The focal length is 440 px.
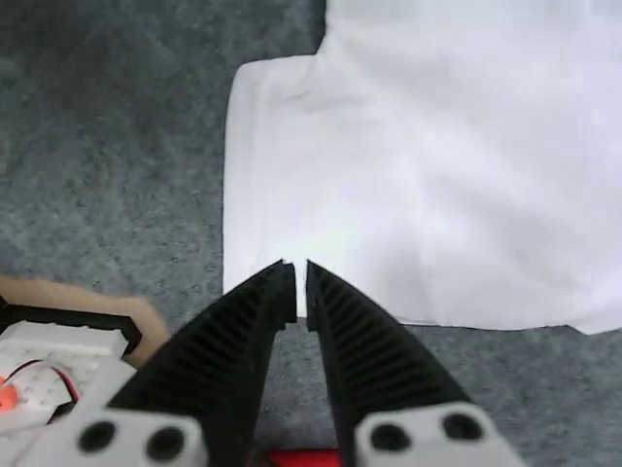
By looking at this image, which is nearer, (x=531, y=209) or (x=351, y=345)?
(x=351, y=345)

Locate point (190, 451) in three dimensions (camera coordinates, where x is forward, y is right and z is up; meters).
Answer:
(0.071, -0.018, -0.036)

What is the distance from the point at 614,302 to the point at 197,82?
23.1 centimetres

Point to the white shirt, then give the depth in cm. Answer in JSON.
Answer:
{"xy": [428, 165], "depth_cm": 19.6}

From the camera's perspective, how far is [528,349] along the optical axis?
0.238m

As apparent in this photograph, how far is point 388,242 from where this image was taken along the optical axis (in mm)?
211

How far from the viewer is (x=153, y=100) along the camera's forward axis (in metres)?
0.182

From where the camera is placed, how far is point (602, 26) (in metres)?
0.177

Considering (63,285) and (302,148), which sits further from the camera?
(63,285)

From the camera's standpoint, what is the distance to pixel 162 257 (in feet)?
0.687

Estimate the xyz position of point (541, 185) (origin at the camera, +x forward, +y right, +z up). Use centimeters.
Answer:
(20.2, 10.7, 1.9)

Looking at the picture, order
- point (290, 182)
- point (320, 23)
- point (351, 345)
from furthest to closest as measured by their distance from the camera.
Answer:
1. point (290, 182)
2. point (320, 23)
3. point (351, 345)

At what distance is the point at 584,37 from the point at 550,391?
186mm

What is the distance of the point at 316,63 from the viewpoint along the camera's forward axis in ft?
0.585

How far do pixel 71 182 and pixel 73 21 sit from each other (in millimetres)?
65

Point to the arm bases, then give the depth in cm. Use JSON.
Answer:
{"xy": [58, 341], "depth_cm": 20.8}

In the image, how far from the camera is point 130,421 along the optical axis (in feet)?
0.247

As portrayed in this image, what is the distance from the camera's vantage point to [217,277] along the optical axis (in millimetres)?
215

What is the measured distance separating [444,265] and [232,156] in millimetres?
114
